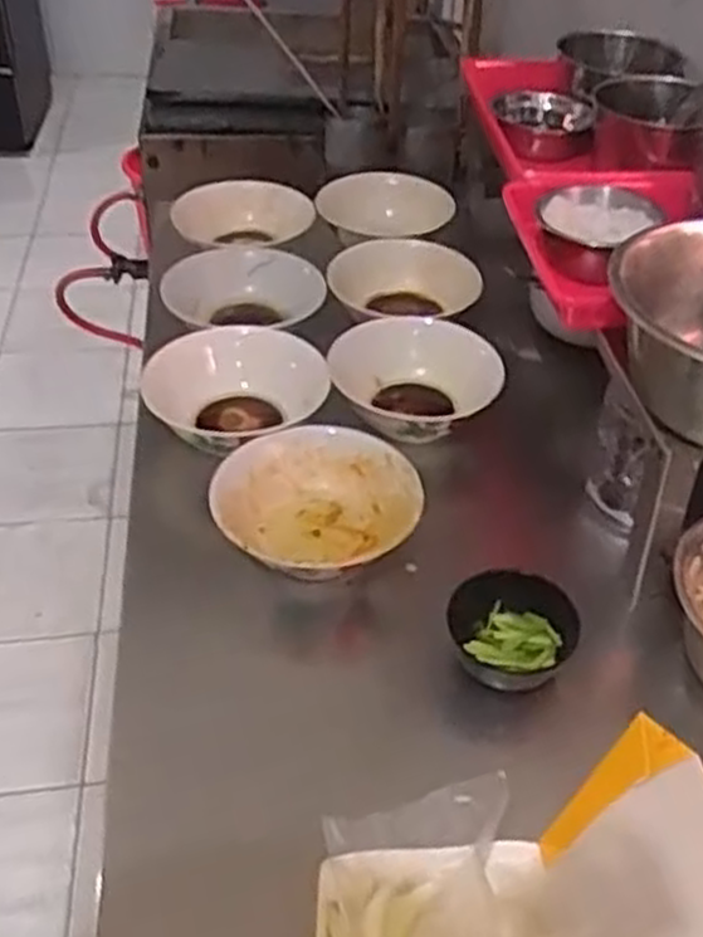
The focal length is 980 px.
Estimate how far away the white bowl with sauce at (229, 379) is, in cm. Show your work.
Edges: (139, 388), (331, 388)
Actual size ≈ 17.2 cm
Size in pixels = 331 − 139 = 192 px
Depth = focal length × actual size / size in pixels = 980 × 17.2 / 192 = 87.8 cm
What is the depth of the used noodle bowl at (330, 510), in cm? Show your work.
Edges: (208, 501), (425, 501)
Actual size ≈ 17.2 cm
Size in pixels = 425 − 208 = 217 px
Depth = focal length × actual size / size in pixels = 980 × 17.2 / 217 = 77.7 cm
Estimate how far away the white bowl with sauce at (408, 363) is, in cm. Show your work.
Edges: (330, 378), (505, 378)
Actual size ≈ 16.2 cm
Size in pixels = 505 − 330 = 175 px
Depth = focal length × actual size / size in pixels = 980 × 16.2 / 175 = 90.7 cm
